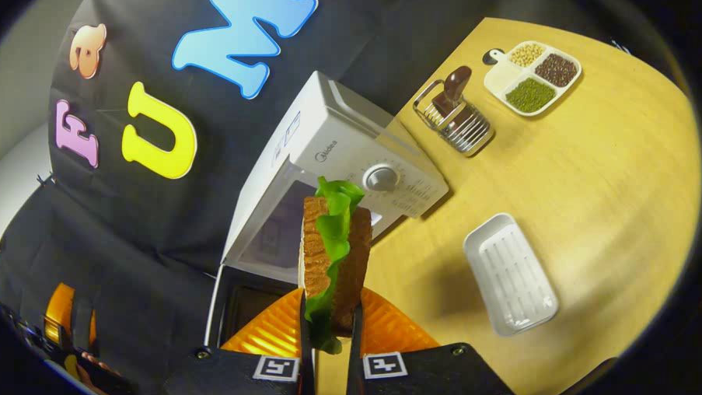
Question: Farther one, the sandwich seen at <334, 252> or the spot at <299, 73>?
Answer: The spot at <299, 73>.

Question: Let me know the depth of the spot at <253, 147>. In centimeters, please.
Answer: 66.3 centimeters.

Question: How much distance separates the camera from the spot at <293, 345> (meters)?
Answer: 0.081 meters.

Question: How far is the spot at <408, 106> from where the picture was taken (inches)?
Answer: 23.1 inches.

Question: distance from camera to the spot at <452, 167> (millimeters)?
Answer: 401 millimeters.

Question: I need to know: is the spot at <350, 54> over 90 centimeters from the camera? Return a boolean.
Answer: False

